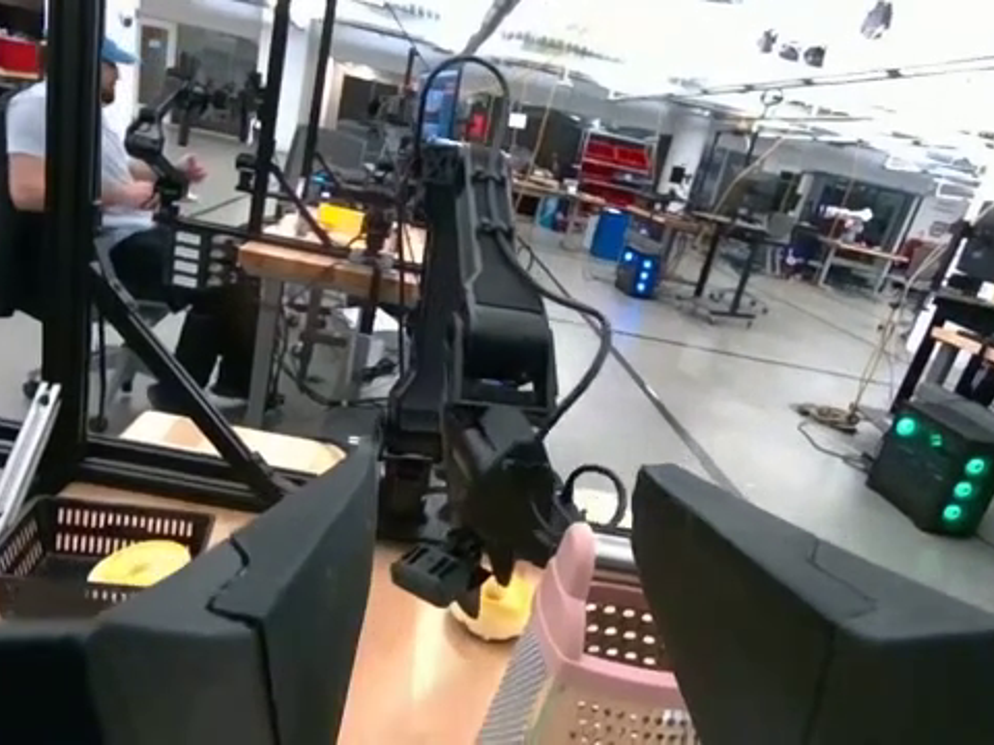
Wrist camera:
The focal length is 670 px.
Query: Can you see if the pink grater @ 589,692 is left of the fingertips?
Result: no
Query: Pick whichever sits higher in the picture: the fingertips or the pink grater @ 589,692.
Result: the fingertips
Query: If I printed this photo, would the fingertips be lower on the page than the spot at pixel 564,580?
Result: no
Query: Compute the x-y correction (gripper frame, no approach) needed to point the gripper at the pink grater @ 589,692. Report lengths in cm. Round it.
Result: 6 right; 22 down
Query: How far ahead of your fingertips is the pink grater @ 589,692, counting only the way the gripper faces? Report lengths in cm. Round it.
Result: 16
